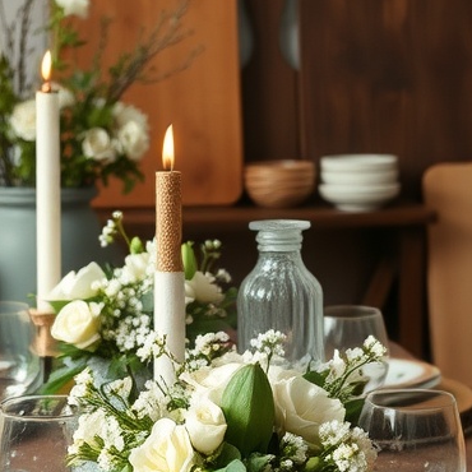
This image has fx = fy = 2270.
- How wide do my fingers need to spread to hold the clear glass bottle at (281, 294)?
A. 0.09 m
B. 0.03 m
C. 0.05 m
D. 0.02 m
- A.
- Give the depth of the clear glass bottle at (281, 294) relative to the camera.
A. 1.09 m
B. 0.52 m
C. 2.30 m
D. 4.86 m
- C.
